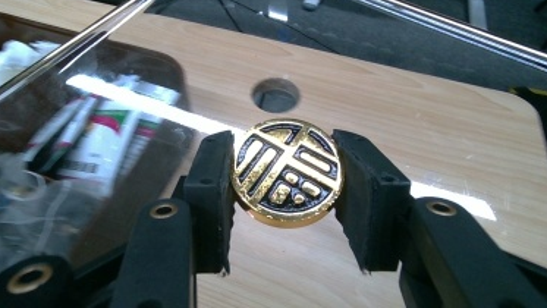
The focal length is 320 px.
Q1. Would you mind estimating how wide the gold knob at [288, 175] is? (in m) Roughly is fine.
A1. 0.03 m.

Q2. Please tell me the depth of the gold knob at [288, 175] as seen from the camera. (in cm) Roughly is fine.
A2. 9 cm.

